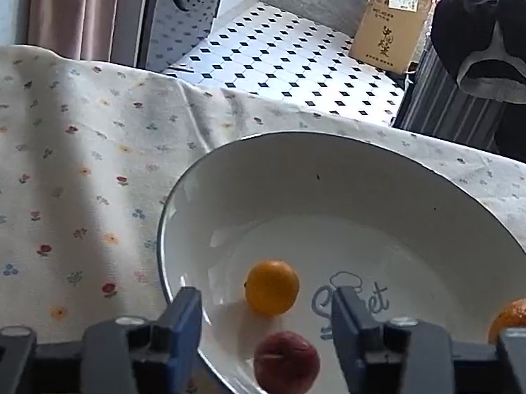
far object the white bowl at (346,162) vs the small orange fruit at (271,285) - the white bowl
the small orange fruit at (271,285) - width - 1.0 in
